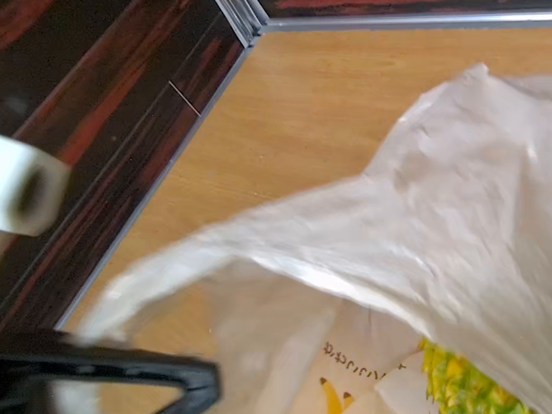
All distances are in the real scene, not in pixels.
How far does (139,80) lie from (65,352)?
2.100 feet

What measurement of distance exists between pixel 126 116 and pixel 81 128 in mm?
68

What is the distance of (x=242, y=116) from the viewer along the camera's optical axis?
0.678 m

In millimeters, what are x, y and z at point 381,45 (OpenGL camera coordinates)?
(163, 228, -593)

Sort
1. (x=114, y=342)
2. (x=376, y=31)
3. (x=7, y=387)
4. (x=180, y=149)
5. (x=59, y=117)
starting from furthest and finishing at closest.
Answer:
(x=180, y=149)
(x=59, y=117)
(x=376, y=31)
(x=114, y=342)
(x=7, y=387)

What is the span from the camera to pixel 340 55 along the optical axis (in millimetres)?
630

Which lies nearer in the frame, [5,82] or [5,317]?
[5,82]

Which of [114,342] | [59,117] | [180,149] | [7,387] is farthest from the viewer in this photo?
[180,149]

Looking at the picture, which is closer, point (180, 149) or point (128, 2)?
point (128, 2)

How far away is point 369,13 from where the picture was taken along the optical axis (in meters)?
0.676

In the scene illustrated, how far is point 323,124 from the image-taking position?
56.8cm

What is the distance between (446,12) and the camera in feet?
1.896

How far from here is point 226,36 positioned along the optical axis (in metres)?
0.836

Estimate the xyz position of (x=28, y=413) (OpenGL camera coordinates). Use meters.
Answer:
(-0.082, -0.067, -0.159)

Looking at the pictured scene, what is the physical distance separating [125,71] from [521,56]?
602mm

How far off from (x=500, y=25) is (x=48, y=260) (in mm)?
733

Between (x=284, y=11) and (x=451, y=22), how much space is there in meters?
0.357

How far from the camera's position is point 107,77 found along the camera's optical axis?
712 millimetres

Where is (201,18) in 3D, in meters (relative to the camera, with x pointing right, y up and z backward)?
(-0.122, 0.317, -0.796)

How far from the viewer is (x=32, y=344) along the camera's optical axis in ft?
0.550

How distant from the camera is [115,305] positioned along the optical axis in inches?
7.42

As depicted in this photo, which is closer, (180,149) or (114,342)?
(114,342)

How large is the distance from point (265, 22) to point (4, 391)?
794mm
